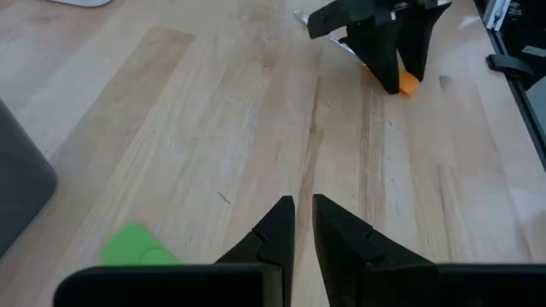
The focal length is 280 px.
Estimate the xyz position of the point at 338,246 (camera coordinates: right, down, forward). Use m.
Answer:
(0.017, 0.024, 0.074)

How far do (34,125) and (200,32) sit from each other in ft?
0.580

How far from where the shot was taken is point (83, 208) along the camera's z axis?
183 millimetres

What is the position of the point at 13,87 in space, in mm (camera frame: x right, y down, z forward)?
(-219, -58, 229)

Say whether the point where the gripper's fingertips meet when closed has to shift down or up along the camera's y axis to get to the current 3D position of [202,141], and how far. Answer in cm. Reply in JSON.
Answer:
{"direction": "up", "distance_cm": 3.1}

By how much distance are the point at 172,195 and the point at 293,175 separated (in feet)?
0.299

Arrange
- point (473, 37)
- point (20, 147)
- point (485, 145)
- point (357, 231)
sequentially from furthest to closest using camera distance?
point (473, 37) → point (485, 145) → point (20, 147) → point (357, 231)

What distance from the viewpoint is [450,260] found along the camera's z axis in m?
0.197

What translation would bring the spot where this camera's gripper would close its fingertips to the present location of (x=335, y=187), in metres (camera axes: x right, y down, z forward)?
(0.037, 0.005, 0.108)

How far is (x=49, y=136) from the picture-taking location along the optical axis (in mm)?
209

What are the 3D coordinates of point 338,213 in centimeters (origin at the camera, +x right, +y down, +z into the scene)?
(2.0, 1.8, 8.7)

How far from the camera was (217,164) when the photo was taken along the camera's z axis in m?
0.215

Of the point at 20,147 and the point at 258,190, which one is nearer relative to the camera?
the point at 20,147

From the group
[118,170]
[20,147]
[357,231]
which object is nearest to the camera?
[357,231]

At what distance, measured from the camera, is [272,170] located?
21.8 cm

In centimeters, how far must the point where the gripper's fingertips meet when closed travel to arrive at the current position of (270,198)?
9.7

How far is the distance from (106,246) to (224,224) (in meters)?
0.074

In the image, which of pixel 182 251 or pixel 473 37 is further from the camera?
pixel 473 37

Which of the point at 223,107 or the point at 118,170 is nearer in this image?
the point at 118,170

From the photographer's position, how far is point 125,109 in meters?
0.232

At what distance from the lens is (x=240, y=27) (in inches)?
12.41

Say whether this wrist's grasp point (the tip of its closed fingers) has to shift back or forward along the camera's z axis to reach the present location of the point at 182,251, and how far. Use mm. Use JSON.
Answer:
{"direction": "forward", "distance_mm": 67}

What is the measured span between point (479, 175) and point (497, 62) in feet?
0.615

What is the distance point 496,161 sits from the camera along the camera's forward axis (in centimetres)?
25.8

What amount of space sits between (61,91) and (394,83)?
1.007 feet

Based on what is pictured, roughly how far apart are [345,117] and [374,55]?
0.228 feet

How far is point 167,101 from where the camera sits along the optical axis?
0.795 ft
